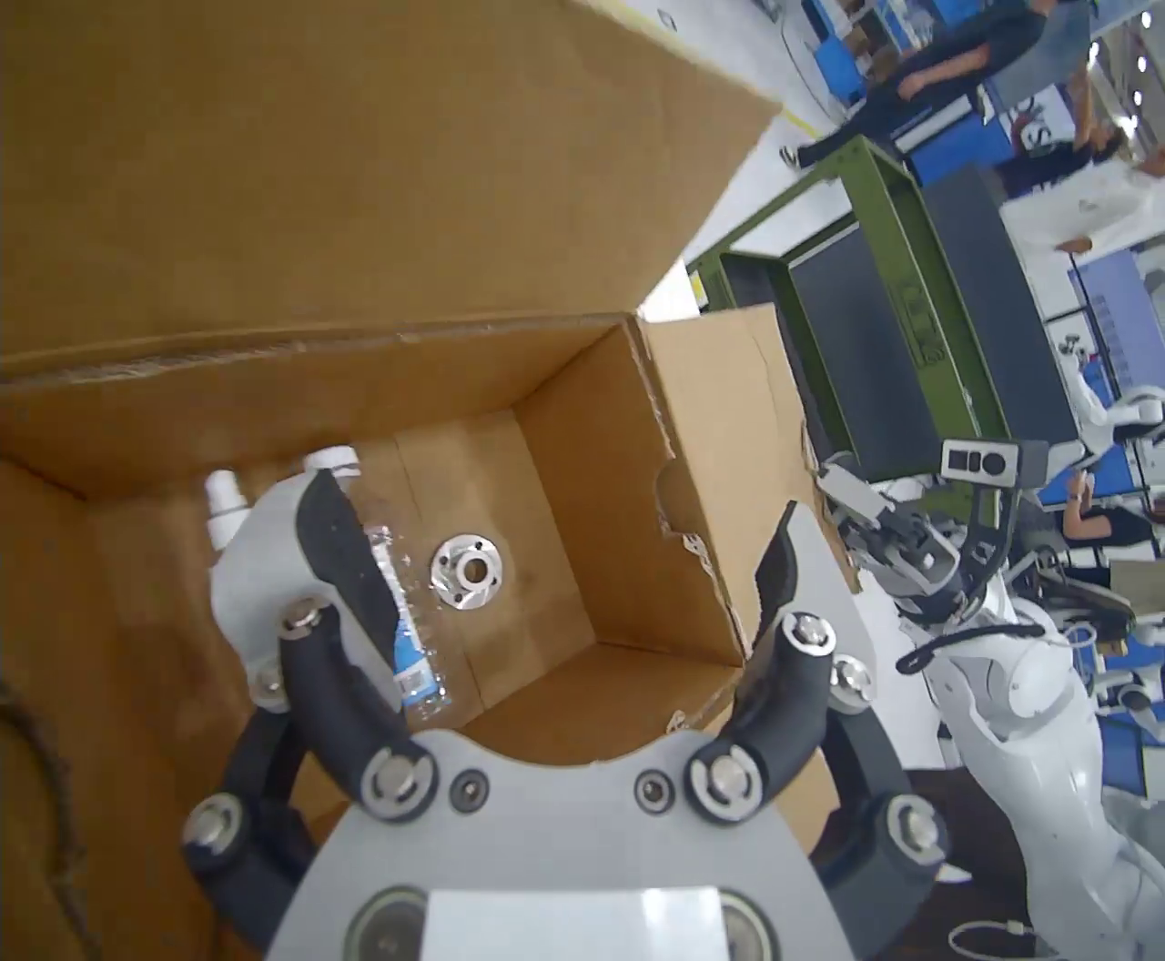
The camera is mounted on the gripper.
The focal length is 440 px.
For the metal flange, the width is 0.054 m.
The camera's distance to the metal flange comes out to 0.328 m.
